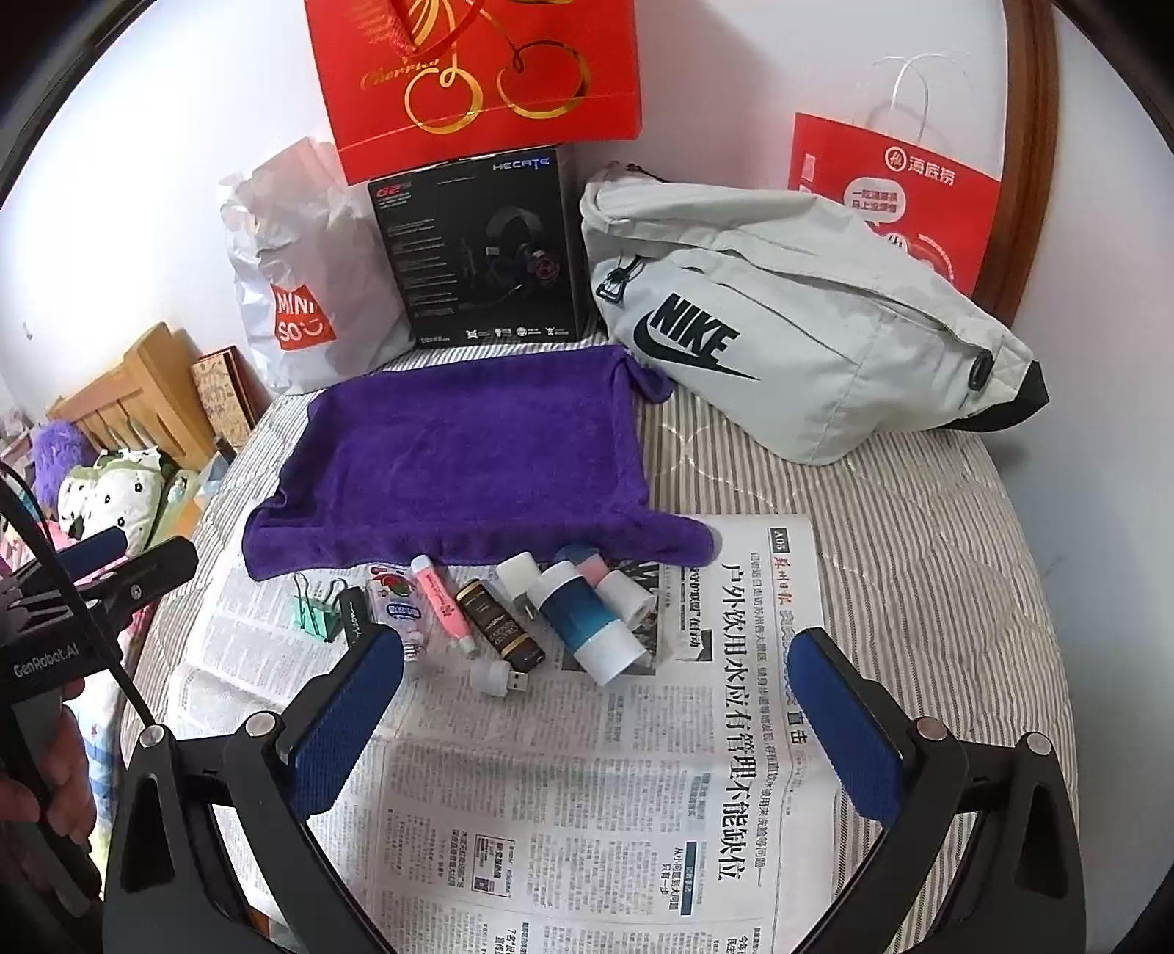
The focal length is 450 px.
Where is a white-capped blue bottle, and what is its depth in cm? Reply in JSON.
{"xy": [605, 647], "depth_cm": 24.8}
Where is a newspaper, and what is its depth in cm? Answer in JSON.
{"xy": [650, 813], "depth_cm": 20.8}
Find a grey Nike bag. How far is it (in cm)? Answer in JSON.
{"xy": [772, 303], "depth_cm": 30.2}
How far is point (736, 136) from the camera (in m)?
0.359
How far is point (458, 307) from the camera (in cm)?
47.8
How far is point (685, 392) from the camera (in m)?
0.435
